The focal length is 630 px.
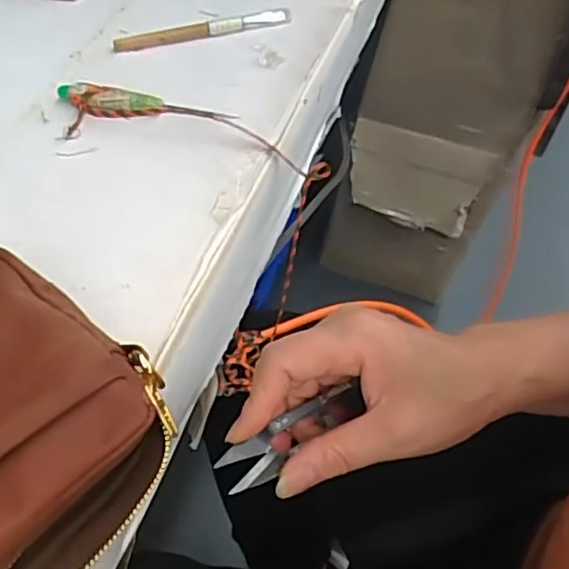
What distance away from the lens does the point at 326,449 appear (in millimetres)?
282

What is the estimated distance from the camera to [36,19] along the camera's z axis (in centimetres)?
49.0

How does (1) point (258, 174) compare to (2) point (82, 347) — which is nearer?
(2) point (82, 347)

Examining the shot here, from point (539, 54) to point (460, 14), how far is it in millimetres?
135

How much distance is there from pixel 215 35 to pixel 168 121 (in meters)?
0.110

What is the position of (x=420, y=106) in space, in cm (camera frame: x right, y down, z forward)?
(19.7, -25.9, 97.5)

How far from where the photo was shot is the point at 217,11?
0.489m

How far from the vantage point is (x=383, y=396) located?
11.09 inches

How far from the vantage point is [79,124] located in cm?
39.5

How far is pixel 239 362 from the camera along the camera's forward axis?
0.498 metres

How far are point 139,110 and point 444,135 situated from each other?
716 millimetres

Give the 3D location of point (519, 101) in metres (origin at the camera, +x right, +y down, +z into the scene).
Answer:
(0.325, -0.253, 0.945)

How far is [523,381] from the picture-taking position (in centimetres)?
30.5

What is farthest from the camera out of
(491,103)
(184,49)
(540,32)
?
(491,103)

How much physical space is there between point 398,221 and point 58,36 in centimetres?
72.6

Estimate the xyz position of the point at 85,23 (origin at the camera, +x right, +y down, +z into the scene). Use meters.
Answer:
(-0.154, -0.201, 0.491)

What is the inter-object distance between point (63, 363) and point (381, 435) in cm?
13.9

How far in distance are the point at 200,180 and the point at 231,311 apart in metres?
0.086

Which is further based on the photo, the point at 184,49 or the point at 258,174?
the point at 184,49

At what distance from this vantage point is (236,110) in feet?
1.348

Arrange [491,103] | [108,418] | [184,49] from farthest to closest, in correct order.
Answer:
1. [491,103]
2. [184,49]
3. [108,418]

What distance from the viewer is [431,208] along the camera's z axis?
1.087 metres

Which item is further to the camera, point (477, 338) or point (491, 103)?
point (491, 103)
